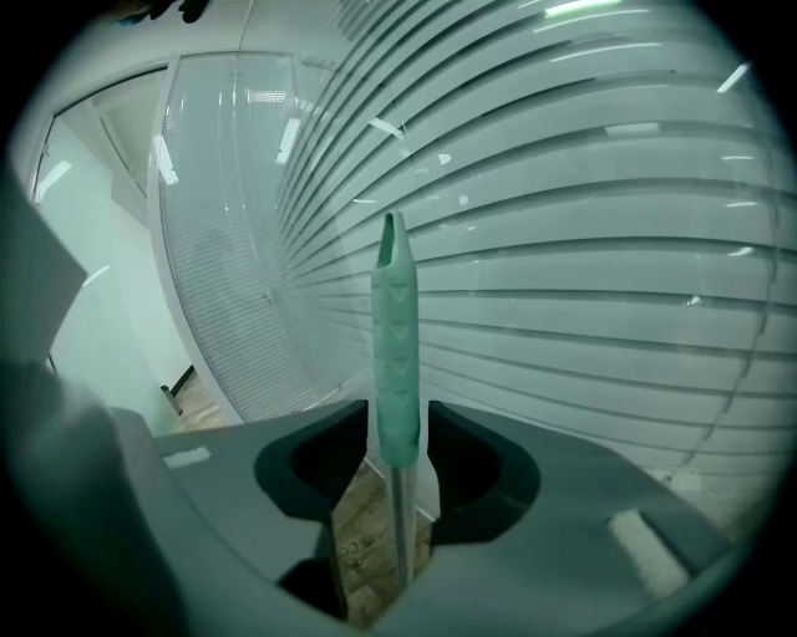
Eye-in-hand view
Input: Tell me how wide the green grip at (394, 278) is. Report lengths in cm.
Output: 2.2 cm.
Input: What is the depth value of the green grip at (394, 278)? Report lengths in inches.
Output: 3.3 in.
